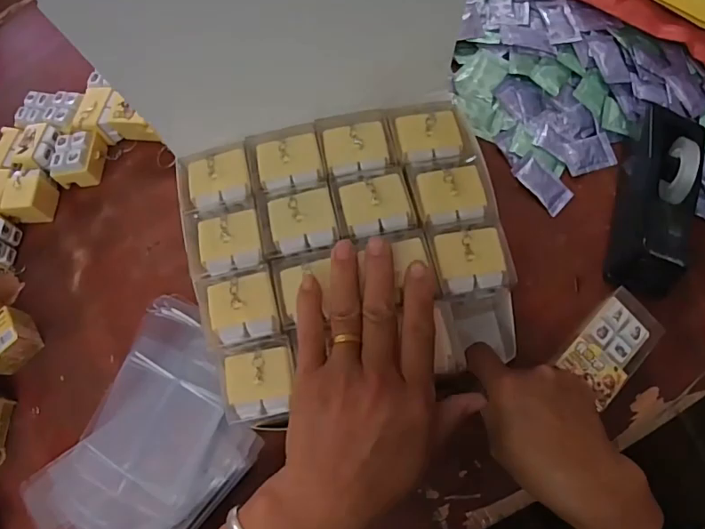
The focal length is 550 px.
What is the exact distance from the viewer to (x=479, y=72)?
0.47 meters

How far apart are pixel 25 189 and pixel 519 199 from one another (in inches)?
17.48

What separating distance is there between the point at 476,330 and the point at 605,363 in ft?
0.34

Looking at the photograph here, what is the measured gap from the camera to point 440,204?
367mm

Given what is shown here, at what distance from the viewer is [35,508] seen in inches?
14.61

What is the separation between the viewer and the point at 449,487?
1.255 ft

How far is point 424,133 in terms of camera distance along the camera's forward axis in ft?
1.26

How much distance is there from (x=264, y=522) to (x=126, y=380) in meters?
0.20

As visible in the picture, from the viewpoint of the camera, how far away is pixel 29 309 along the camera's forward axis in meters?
0.45

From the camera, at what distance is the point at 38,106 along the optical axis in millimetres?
476

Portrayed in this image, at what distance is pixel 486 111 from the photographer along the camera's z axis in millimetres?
474

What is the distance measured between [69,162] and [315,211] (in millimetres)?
256

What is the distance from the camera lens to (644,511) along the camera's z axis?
0.28m

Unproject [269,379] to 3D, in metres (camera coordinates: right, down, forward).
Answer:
(-0.052, 0.071, 0.335)

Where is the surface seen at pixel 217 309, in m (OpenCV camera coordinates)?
(-0.089, 0.028, 0.351)

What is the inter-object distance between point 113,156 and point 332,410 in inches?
13.93

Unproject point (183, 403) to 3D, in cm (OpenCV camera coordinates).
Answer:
(-13.1, 10.3, 39.3)
